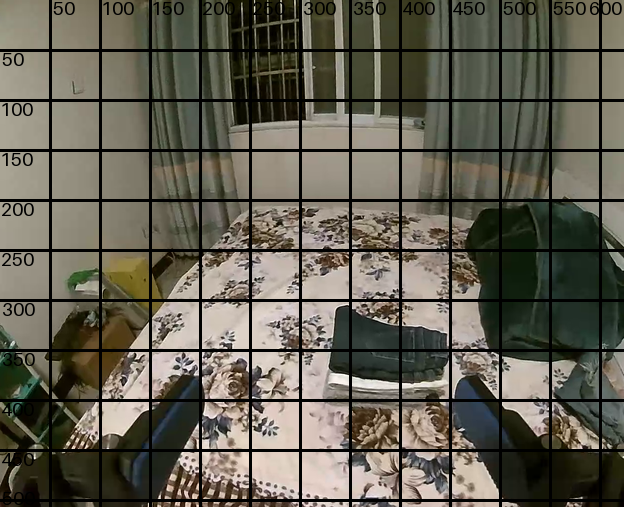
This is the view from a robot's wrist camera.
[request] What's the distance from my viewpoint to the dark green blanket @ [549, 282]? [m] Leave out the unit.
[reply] 0.78
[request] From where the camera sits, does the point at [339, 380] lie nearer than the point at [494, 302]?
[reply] Yes
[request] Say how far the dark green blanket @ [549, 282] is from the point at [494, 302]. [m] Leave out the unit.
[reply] 0.21
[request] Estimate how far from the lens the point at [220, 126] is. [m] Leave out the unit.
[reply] 1.86
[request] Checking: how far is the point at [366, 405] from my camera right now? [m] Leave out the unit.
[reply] 0.72
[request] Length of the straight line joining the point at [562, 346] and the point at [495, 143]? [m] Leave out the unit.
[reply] 1.29
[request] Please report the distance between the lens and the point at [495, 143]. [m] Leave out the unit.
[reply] 1.51
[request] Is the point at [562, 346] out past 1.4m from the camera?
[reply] No
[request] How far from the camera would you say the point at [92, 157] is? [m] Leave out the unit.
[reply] 1.47
